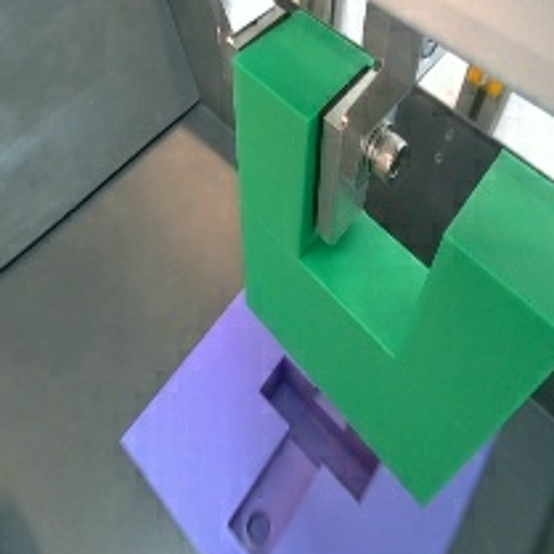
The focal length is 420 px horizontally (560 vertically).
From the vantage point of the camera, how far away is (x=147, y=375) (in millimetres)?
414

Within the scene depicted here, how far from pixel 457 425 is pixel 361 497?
0.221m

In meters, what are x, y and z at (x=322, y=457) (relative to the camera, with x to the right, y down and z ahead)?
(0.040, 0.120, 0.368)

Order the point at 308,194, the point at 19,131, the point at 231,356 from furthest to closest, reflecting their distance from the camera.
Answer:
1. the point at 19,131
2. the point at 231,356
3. the point at 308,194

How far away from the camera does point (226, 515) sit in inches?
12.29

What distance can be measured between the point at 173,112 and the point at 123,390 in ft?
0.965

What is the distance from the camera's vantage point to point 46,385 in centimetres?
40.7

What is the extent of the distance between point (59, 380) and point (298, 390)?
23.7 cm

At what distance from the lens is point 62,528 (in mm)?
355

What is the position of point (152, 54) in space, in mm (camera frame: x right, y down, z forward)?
(-165, -221, 539)

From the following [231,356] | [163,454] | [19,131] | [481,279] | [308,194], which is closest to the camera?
[481,279]

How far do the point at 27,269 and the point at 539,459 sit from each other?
54.9 centimetres

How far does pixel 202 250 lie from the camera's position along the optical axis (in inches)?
18.76

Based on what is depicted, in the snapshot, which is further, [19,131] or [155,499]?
[19,131]

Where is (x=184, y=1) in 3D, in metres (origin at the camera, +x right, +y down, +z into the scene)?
(-0.116, -0.259, 0.508)

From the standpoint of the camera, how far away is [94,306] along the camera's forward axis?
444 millimetres

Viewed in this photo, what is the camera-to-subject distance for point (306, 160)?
0.388 feet

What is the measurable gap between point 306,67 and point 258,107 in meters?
0.016

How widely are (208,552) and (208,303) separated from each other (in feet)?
0.645

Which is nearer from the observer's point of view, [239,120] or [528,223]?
[528,223]

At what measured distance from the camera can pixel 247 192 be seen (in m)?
0.149

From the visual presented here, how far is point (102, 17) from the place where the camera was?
1.658 ft

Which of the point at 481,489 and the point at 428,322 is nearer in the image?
the point at 428,322
